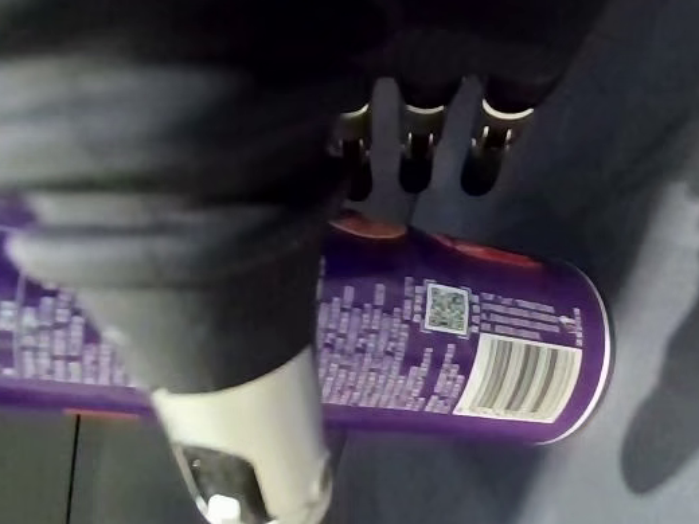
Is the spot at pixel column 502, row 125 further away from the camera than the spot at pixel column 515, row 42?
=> yes
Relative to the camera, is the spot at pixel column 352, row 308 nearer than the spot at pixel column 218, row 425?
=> no
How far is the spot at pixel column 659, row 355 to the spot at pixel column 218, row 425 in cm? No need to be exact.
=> 12 centimeters
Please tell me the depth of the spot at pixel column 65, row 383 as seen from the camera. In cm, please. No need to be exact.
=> 9 centimeters
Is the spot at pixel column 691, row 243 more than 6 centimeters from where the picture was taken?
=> yes
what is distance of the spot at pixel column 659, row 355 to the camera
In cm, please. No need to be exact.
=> 11 centimeters
